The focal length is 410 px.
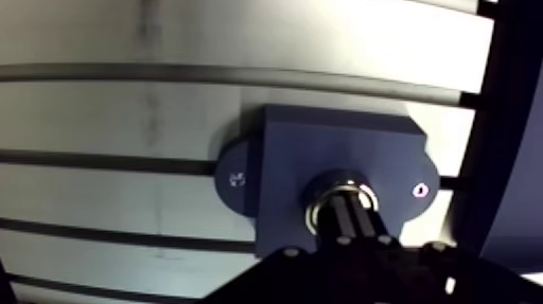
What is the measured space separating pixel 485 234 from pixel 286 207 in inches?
4.39

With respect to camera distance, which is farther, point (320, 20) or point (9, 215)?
point (9, 215)

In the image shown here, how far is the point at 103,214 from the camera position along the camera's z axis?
21.9 centimetres

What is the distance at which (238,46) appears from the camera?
0.18 m

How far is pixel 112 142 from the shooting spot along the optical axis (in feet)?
0.66

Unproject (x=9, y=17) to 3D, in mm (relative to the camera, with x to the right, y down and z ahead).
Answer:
(-133, -71, 168)

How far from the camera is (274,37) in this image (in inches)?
7.09

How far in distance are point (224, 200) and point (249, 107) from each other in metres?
0.05

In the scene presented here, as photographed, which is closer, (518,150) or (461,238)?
(518,150)

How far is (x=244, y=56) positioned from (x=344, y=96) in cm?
5.1

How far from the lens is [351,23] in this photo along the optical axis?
0.18m

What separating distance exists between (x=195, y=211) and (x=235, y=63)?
0.09 m

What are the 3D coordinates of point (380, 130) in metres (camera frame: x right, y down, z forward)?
(0.048, -0.010, 0.176)

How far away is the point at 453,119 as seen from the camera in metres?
0.20

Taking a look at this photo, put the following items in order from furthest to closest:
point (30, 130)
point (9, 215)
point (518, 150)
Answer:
point (9, 215) > point (30, 130) > point (518, 150)

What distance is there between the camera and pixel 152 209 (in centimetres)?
21.8

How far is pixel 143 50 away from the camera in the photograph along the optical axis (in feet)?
0.59

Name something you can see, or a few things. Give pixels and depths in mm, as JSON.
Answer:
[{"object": "bearing", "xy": [322, 186], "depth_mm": 179}, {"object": "blue-grey housing", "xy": [282, 173], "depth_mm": 182}]
